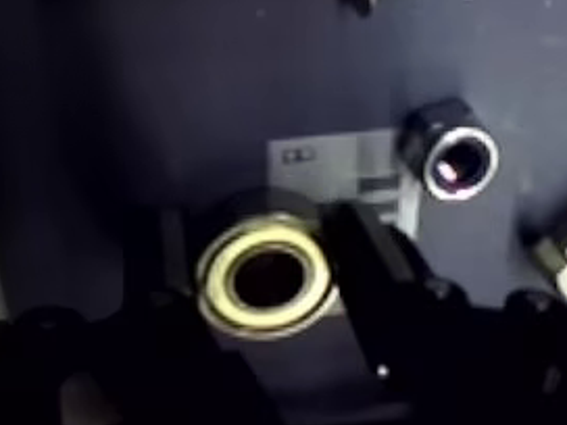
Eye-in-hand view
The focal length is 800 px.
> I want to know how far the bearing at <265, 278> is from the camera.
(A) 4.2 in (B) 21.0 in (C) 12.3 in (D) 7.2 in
D
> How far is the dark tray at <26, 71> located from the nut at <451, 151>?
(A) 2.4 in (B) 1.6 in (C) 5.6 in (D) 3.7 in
D
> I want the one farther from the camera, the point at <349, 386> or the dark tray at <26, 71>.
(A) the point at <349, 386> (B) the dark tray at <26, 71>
A
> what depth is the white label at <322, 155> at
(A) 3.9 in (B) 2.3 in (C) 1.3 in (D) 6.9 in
D
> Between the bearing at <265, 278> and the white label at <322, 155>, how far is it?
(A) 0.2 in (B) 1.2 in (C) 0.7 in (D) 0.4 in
B
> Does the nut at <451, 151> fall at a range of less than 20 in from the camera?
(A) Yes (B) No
A
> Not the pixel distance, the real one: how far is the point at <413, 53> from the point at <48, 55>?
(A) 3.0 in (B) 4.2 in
A
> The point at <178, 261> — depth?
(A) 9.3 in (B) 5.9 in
B
